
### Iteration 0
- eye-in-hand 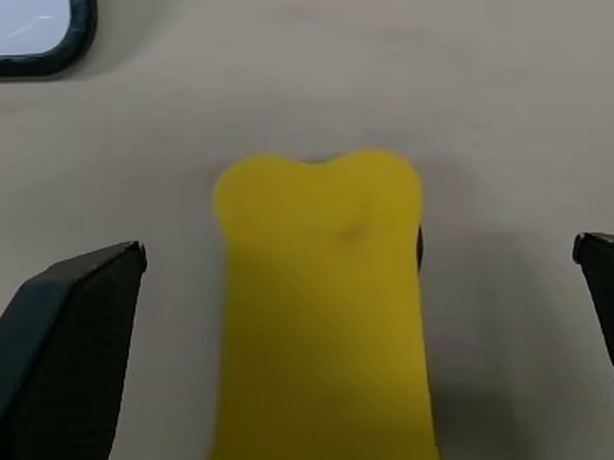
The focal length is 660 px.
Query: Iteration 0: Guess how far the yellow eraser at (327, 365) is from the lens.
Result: Approx. 4 in

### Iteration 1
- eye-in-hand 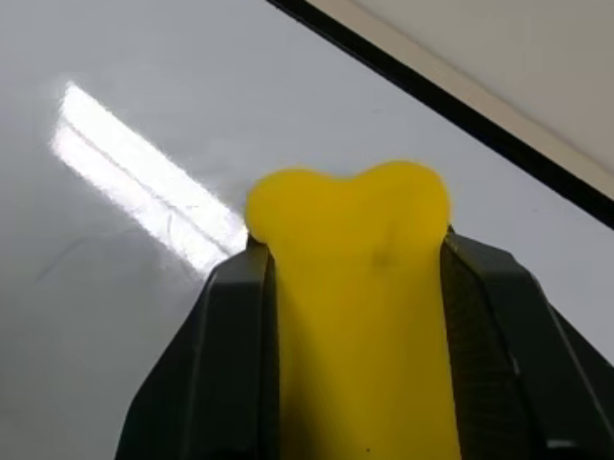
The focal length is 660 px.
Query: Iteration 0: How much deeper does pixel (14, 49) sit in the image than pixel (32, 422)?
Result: Approx. 3 in

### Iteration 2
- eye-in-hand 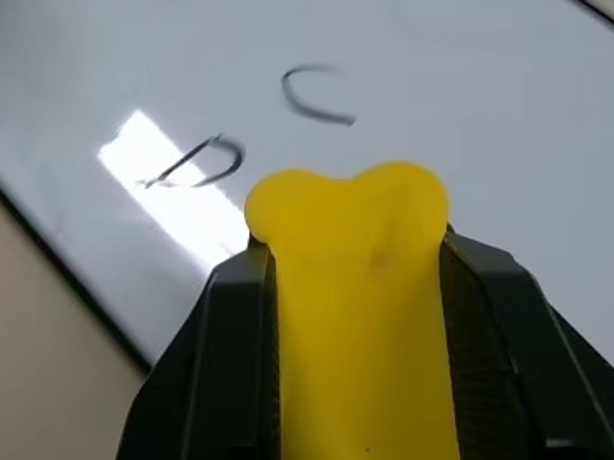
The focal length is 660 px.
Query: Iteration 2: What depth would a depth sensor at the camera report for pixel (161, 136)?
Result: Approx. 8 in
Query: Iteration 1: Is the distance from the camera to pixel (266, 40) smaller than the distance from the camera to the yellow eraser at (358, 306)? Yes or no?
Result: No
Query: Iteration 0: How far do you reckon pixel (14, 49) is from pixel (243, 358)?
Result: Approx. 3 in
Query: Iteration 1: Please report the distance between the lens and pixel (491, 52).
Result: Approx. 5 in
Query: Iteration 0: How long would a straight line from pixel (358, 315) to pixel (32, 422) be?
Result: Approx. 2 in
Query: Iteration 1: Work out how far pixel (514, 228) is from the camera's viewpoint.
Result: Approx. 5 in
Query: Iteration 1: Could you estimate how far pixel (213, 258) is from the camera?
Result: Approx. 5 in
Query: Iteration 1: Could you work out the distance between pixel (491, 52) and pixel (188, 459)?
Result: Approx. 4 in
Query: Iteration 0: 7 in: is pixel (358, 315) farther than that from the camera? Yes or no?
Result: No
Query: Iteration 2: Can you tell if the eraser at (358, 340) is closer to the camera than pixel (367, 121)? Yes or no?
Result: Yes
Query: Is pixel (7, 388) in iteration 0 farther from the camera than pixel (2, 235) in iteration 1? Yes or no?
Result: No
